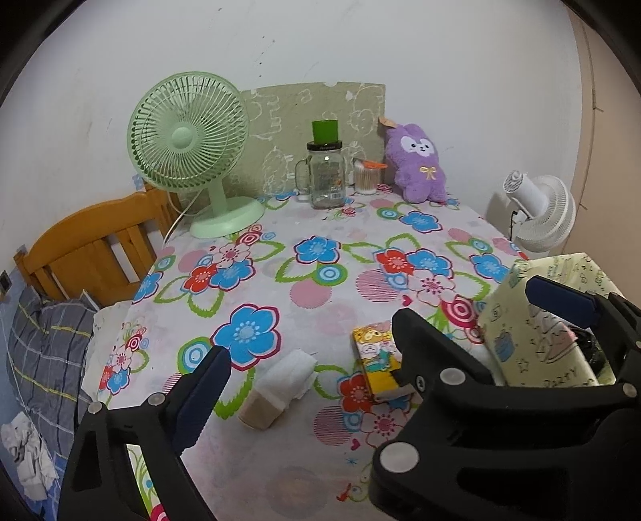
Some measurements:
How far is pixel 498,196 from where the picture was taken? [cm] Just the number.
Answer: 71.2
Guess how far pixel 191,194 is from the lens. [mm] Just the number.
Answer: 555
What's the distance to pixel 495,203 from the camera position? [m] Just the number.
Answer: 0.728
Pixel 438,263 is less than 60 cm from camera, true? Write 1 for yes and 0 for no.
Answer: 1
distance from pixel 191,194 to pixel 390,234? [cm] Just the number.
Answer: 50.7
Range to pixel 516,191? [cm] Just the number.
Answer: 53.6
